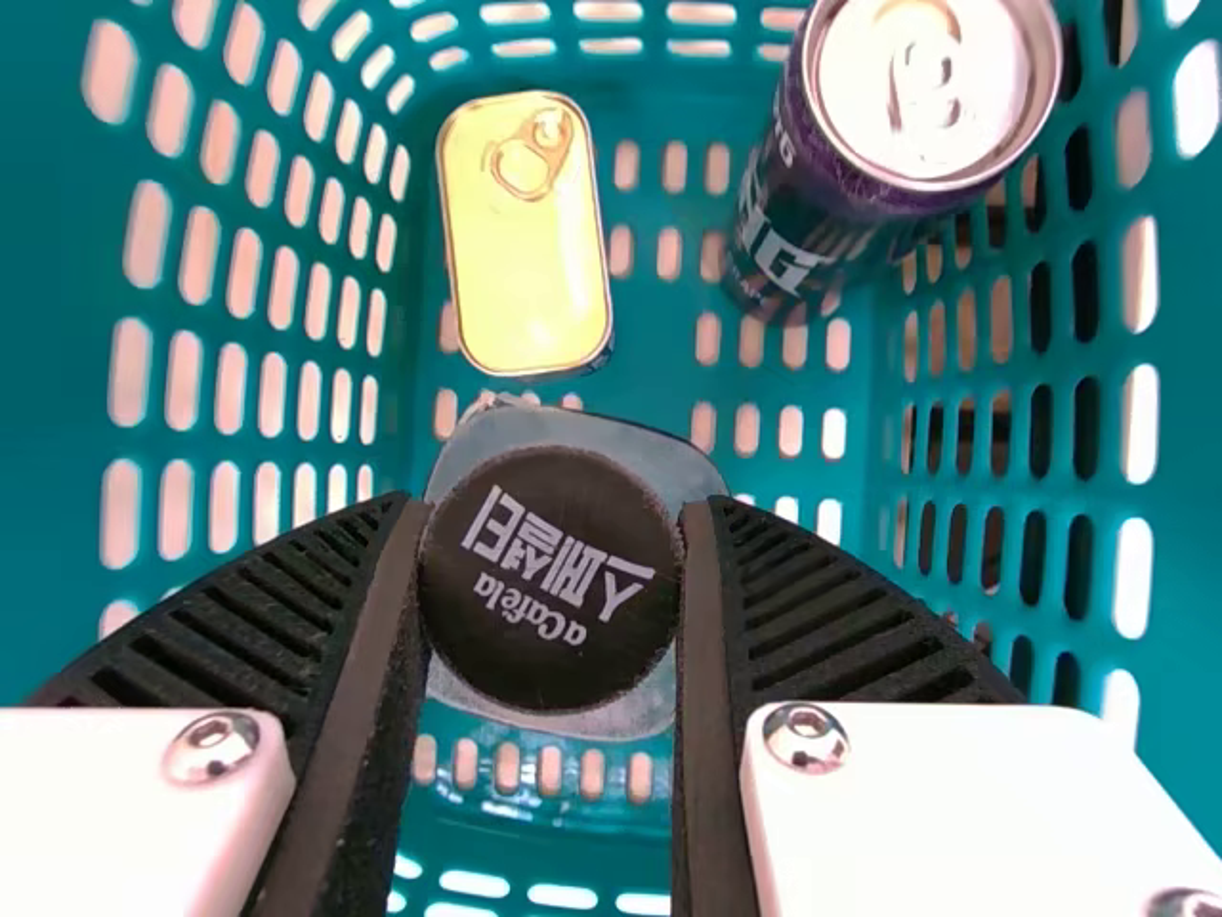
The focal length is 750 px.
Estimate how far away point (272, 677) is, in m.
0.083
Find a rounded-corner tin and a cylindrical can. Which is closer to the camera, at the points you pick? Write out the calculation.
Rounded-corner tin: at (526, 251), depth ~ 26.5 cm
Cylindrical can: at (936, 96), depth ~ 15.9 cm
Comparison: 15.9 < 26.5
Closer to the camera: cylindrical can
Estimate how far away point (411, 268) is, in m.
0.309
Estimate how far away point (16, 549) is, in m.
0.149
